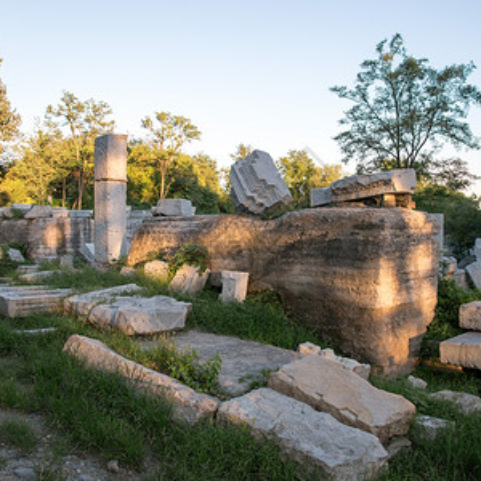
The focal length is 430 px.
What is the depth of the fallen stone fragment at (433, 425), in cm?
307.8
